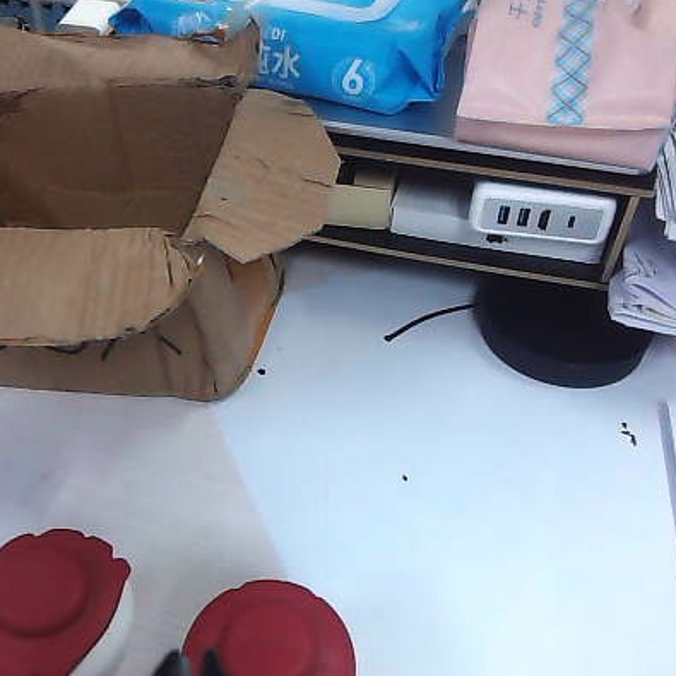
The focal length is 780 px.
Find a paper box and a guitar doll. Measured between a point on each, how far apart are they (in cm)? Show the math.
Paper box: at (38, 286), depth ≈ 33.9 cm
Guitar doll: at (272, 663), depth ≈ 26.9 cm
Gap across the image ≈ 17.0 cm
Depth gap = 33.9 − 26.9 = 7.0 cm
Distance = √(gap across the image² + depth gap²) = √(17.0² + 7.0²) = 18.4 cm
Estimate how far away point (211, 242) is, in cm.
34.0
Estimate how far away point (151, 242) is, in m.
0.344
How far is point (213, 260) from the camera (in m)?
0.366
